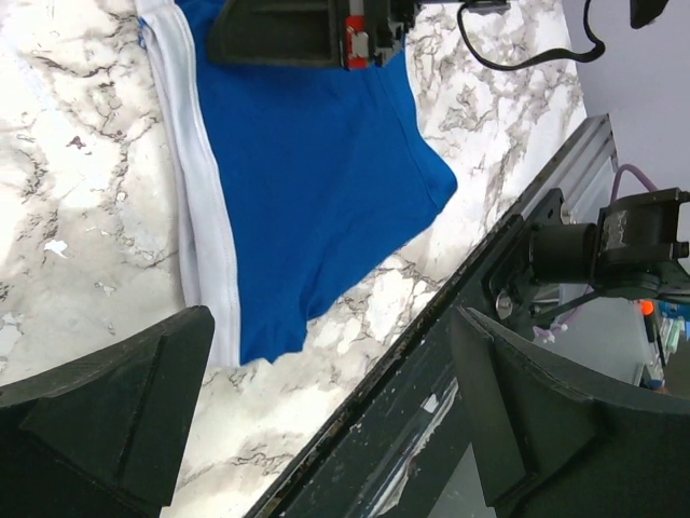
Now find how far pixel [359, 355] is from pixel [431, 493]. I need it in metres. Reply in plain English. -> The distance from pixel [431, 493] to pixel [359, 355] is 0.150 meters.
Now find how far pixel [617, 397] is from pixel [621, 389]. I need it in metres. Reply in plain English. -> The distance from pixel [621, 389] to pixel [617, 397] is 0.008 meters.
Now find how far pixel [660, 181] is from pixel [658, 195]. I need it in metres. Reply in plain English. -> The distance from pixel [658, 195] to pixel [660, 181] is 0.336 meters.
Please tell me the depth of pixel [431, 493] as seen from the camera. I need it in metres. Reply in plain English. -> Along the camera's viewing axis, pixel [431, 493] is 0.351 meters out.
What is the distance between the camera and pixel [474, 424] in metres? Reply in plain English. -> The distance between the lens and pixel [474, 424] is 0.120 meters.
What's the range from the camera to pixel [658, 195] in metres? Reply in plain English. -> The estimated depth of pixel [658, 195] from the camera is 0.352 meters.
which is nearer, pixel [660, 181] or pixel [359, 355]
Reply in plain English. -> Of pixel [359, 355] and pixel [660, 181], the one nearer the lens is pixel [359, 355].
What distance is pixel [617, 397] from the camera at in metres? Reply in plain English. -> Pixel [617, 397] lies at roughly 0.070 meters from the camera.
